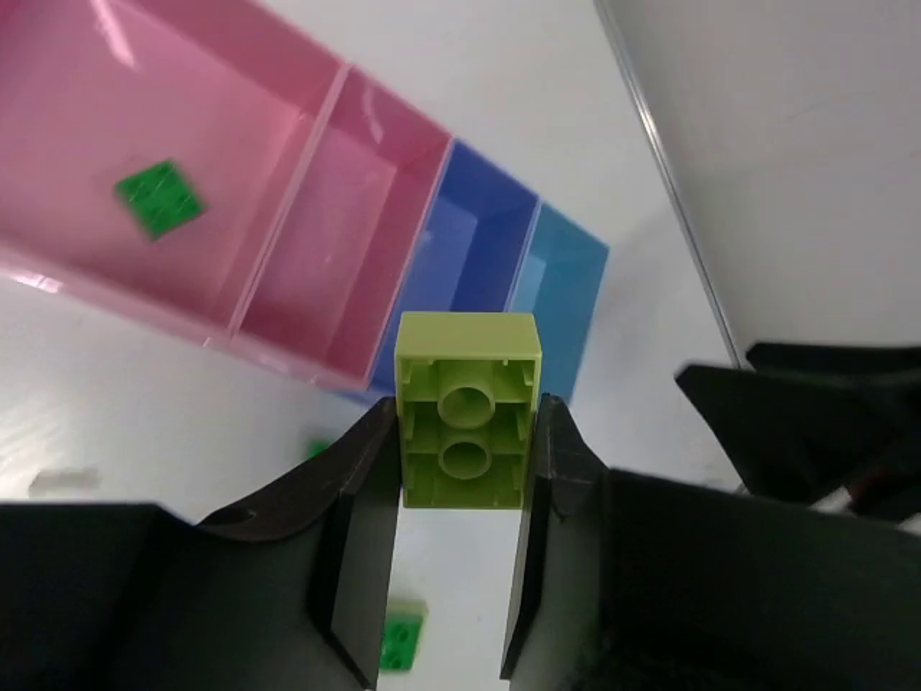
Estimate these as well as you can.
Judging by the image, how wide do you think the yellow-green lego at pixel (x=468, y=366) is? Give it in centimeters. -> 3.2 centimeters.
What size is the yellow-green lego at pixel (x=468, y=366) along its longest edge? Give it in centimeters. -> 4.8 centimeters.
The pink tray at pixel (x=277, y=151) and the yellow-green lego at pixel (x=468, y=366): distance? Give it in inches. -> 11.1 inches.
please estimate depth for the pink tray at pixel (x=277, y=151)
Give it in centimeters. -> 35.3 centimeters.
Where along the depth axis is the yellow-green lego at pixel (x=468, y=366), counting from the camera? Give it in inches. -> 5.2 inches.
